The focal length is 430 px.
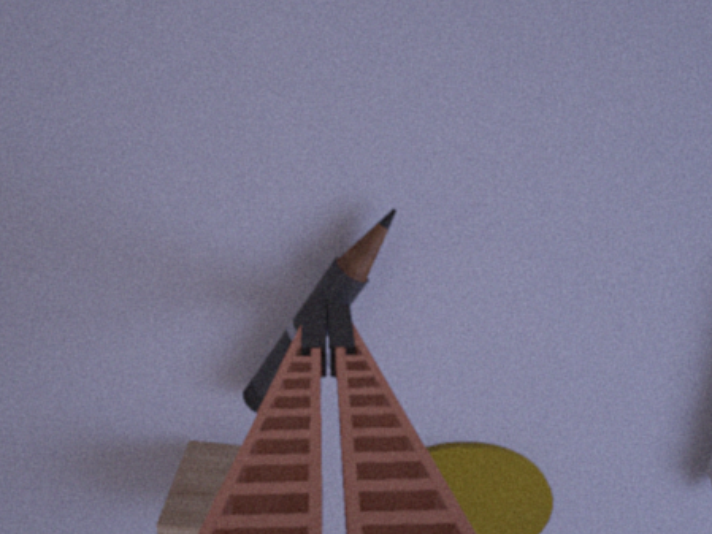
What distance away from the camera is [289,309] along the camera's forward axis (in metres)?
0.187

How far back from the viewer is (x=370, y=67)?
148mm

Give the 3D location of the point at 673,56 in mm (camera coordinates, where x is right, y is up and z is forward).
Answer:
(102, 69, 152)

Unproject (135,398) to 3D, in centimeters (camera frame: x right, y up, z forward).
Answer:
(-11.0, -6.5, 20.6)

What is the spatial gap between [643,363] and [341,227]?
0.151m

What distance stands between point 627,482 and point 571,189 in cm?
17.3

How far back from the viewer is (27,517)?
24.3cm

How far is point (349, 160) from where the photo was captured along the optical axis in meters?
0.161

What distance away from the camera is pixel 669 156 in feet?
0.545

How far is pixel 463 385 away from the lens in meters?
0.209

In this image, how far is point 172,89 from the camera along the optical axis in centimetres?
14.7

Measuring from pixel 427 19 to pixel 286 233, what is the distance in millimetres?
88

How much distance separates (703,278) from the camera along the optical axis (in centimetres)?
18.9

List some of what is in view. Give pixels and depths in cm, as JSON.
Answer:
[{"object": "marker", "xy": [327, 292], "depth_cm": 16.7}, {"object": "coaster", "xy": [497, 493], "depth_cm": 23.7}]
